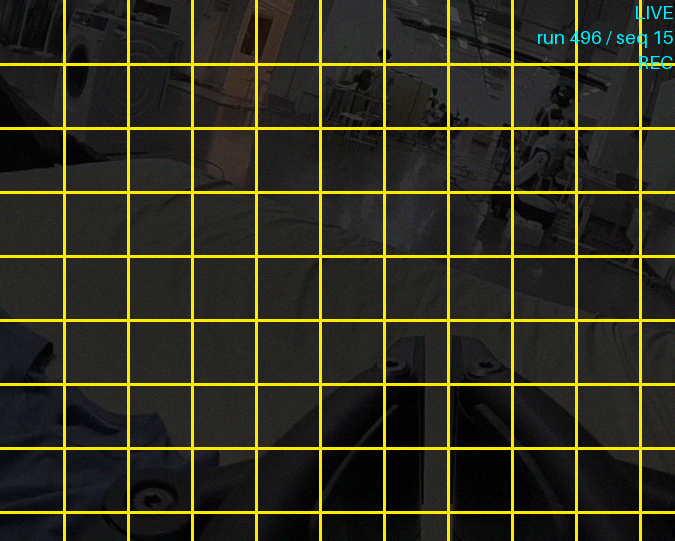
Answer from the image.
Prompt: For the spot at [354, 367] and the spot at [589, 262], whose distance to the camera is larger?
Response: spot at [589, 262]

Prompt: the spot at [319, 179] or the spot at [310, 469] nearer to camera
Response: spot at [310, 469]

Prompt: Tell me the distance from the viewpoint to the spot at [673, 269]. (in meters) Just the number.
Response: 2.64

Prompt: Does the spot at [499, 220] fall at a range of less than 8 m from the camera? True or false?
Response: true

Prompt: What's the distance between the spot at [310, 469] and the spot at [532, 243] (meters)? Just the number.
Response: 3.52

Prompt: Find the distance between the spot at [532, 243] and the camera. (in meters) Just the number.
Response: 3.16

